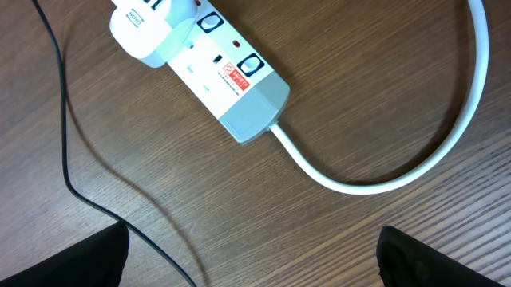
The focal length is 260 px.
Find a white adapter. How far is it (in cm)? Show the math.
Position in the image: (147, 32)
Opposite edges: (112, 33), (188, 33)
Span in pixels = 188 - 112 = 76 px
Actual span: about 5.9 cm
Depth = focal length * actual span / span in pixels = 260 * 5.9 / 76 = 20.2 cm
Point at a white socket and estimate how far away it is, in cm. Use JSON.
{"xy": [231, 72], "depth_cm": 22.0}
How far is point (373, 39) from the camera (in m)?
0.228
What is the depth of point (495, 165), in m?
0.211
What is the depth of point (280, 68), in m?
0.240
